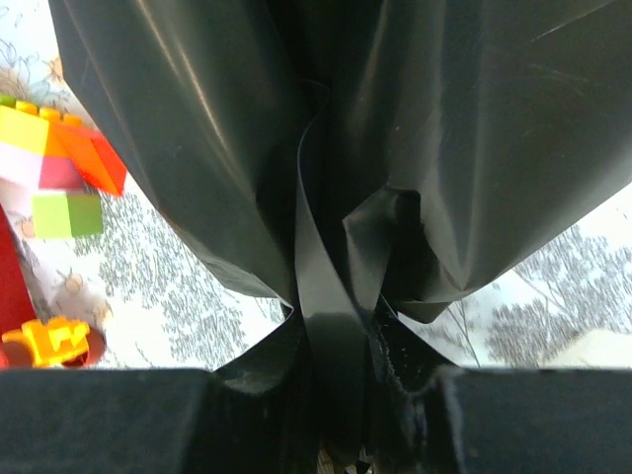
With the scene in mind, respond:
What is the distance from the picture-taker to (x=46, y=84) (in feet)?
0.897

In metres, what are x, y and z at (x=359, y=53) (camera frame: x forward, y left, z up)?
(0.100, -0.010, 0.043)

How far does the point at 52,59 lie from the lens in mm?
270

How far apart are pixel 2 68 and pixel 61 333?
0.172 metres

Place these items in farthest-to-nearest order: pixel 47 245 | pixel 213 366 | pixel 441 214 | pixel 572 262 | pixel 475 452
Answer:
pixel 47 245
pixel 213 366
pixel 572 262
pixel 441 214
pixel 475 452

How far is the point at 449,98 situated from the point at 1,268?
29.5cm

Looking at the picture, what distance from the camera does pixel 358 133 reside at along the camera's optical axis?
10.2 centimetres

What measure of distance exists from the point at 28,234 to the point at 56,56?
0.374 ft

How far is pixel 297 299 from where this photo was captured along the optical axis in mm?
119

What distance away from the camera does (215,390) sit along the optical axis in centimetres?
3.7

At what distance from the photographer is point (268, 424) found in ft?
0.157

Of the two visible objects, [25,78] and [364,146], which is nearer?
[364,146]

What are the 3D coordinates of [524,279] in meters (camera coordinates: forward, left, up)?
(0.213, -0.108, -0.022)

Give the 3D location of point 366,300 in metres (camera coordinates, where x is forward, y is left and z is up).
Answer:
(0.110, -0.013, -0.016)

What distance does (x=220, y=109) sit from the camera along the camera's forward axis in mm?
96

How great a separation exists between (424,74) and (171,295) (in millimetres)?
220

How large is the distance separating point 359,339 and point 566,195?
0.057m

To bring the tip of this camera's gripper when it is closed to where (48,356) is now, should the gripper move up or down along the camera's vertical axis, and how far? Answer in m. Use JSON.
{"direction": "down", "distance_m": 0.046}

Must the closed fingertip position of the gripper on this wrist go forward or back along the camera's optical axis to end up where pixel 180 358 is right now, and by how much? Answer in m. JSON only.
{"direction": "forward", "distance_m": 0.123}

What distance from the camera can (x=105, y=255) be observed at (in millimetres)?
277

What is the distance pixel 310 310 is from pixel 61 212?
20.4 centimetres

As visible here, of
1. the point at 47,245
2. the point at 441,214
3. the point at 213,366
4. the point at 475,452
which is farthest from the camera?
the point at 47,245

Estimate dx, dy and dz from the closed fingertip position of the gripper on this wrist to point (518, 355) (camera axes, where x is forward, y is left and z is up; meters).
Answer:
(0.069, -0.098, -0.043)

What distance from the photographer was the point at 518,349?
0.712ft

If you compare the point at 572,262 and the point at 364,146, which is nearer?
the point at 364,146

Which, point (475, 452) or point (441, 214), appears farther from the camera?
point (441, 214)

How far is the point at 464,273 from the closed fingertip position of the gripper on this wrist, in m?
0.058
